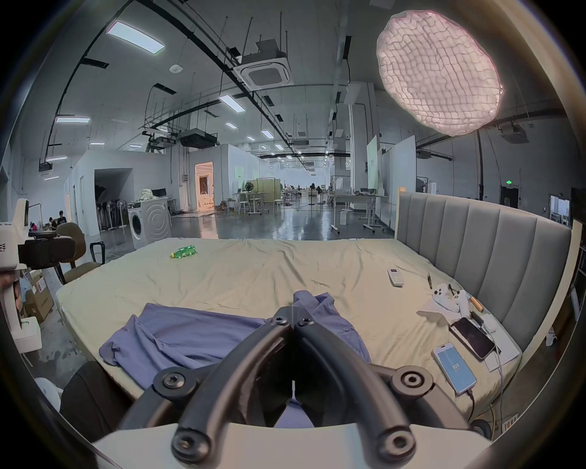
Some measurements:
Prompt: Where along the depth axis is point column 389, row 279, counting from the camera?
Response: 24.8 inches.

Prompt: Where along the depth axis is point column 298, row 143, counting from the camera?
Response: 280.3 inches.

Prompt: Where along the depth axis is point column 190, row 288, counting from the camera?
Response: 23.2 inches.

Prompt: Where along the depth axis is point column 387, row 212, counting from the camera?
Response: 140.6 inches.

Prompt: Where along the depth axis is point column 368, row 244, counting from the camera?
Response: 41.8 inches.

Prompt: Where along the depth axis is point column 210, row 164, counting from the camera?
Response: 267.2 inches.

